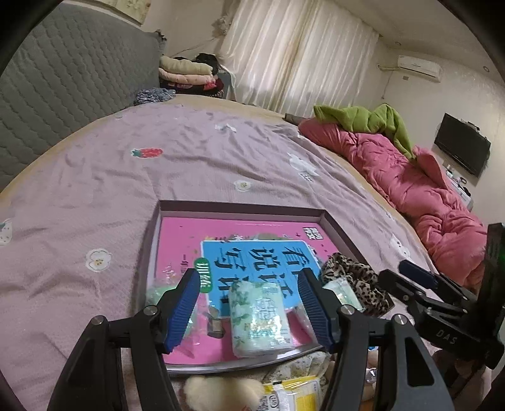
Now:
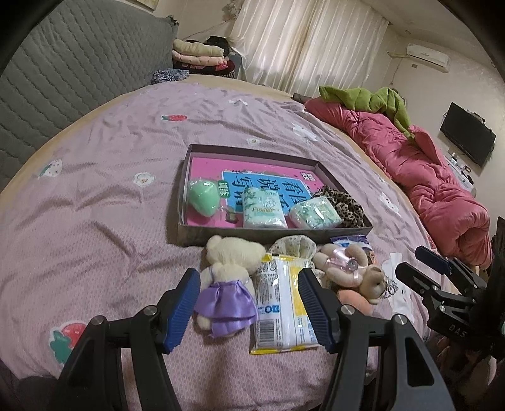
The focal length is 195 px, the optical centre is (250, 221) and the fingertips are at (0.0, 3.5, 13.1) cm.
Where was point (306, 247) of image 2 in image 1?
[318, 364]
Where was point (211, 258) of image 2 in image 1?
[192, 408]
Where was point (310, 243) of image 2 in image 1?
[323, 359]
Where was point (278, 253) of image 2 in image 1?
[281, 380]
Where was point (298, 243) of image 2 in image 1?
[307, 366]
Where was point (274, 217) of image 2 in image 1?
[275, 337]
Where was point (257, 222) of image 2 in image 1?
[251, 348]
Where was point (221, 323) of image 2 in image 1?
out of view
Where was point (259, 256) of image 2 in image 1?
[256, 399]
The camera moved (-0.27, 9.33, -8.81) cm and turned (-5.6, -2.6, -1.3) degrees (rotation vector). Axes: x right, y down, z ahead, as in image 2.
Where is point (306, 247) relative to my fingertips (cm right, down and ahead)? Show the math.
In image 1: (318, 364)
Lens distortion: too large to triangulate
Depth ~ 24.2 cm
Right of the camera ~ 7.3 cm
Down from the camera ~ 3.3 cm
Offset = (right, down, depth) - fingertips = (7.3, 3.3, 24.2) - (0.0, 3.5, 13.1) = (7.3, -0.2, 11.1) cm
Is that point where the fingertips would close? no
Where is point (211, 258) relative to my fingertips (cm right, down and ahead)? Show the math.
In image 1: (192, 408)
Lens distortion: too large to triangulate
Depth ~ 19.6 cm
Right of the camera ~ -4.1 cm
Down from the camera ~ 3.8 cm
Offset = (right, down, depth) - fingertips = (-4.1, 3.8, 19.6) - (0.0, 3.5, 13.1) = (-4.1, 0.3, 6.5) cm
Is that point where the fingertips would close? no
